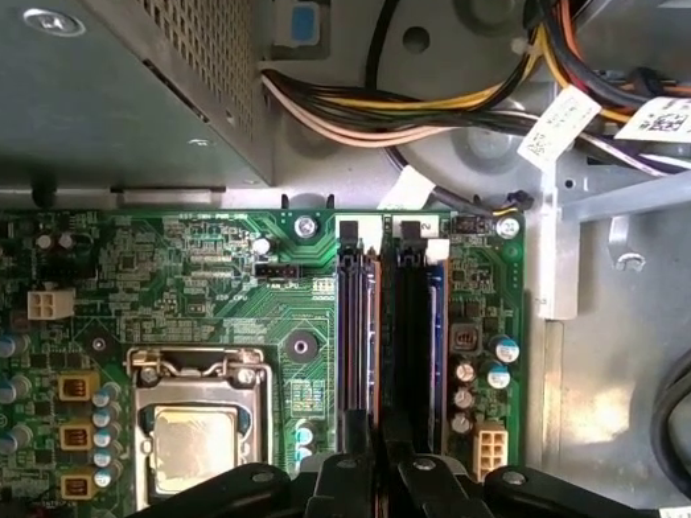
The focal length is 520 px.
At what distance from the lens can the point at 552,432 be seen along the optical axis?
205 mm

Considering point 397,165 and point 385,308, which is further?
point 397,165

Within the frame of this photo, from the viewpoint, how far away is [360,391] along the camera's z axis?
0.17 m

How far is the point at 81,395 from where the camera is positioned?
0.18 m

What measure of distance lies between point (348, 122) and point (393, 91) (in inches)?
1.05

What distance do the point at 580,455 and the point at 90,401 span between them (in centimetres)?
19.1

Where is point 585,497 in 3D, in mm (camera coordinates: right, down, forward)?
(47, 46, 99)

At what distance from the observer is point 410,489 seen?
103mm

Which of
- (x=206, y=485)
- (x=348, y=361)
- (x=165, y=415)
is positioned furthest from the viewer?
(x=165, y=415)

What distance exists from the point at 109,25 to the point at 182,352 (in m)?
0.14

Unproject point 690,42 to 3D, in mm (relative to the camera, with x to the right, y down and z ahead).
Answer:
(103, -64, 160)

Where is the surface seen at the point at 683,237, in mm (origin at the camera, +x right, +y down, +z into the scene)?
(133, -8, 207)

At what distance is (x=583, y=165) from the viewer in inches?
7.63

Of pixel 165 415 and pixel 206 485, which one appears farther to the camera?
pixel 165 415

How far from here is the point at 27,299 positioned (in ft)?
0.62

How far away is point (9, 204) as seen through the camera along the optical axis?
19.5 centimetres

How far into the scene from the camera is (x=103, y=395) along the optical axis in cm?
18.1

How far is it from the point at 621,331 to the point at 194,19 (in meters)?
0.19

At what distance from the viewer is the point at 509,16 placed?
0.20 meters

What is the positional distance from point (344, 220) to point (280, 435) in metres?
0.08

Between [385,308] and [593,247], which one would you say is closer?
[385,308]

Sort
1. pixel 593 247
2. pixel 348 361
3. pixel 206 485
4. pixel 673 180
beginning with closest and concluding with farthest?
pixel 206 485 < pixel 673 180 < pixel 348 361 < pixel 593 247

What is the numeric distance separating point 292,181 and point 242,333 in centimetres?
6.0
